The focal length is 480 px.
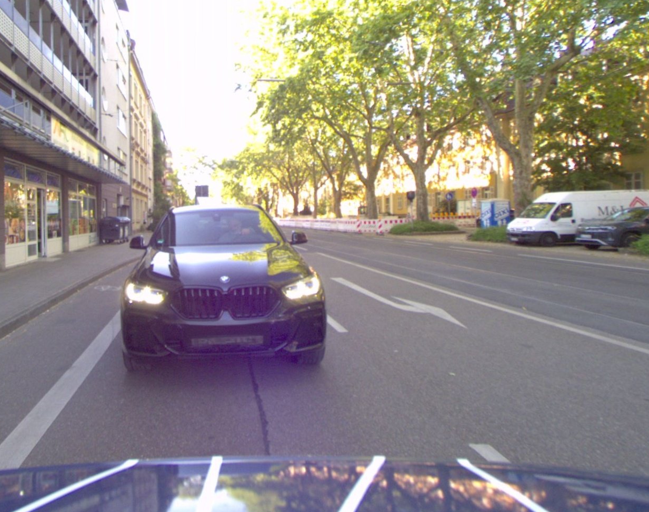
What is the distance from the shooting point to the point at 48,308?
7603 mm

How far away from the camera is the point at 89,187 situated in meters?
20.8

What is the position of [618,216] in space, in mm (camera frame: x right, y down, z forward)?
(10820, -1674, 21501)

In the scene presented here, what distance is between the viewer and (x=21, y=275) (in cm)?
1085

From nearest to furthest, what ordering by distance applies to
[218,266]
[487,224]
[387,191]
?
[218,266] → [487,224] → [387,191]

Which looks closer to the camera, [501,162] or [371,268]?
[371,268]

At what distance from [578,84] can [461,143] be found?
1957 cm

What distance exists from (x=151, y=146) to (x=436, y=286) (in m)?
46.1

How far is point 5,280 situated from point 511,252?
18042mm

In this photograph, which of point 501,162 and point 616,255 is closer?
point 616,255

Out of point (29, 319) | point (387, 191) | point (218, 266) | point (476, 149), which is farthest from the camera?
point (387, 191)

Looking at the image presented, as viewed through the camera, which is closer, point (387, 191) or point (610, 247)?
point (610, 247)

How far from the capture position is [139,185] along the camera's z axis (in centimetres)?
3861

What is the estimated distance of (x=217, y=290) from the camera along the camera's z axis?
414 centimetres

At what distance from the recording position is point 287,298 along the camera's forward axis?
4.37 meters

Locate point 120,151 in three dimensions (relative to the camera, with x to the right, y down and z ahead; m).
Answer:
(-13.67, -6.93, 29.27)

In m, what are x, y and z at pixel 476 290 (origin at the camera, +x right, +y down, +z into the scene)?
(2.83, 0.65, 10.61)

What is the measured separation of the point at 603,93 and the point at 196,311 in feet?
111

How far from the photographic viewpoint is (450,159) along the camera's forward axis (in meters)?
55.8

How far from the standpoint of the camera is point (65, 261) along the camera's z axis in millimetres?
14379

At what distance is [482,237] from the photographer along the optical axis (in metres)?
27.0

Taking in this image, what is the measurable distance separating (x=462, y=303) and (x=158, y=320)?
6.48 metres

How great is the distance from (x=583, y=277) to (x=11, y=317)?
40.4 feet
